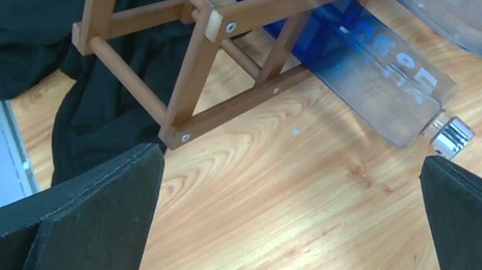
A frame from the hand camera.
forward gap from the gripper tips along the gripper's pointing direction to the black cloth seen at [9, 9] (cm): 28.8
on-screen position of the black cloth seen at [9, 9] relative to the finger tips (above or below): above
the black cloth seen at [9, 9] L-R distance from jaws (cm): 30.1 to the left
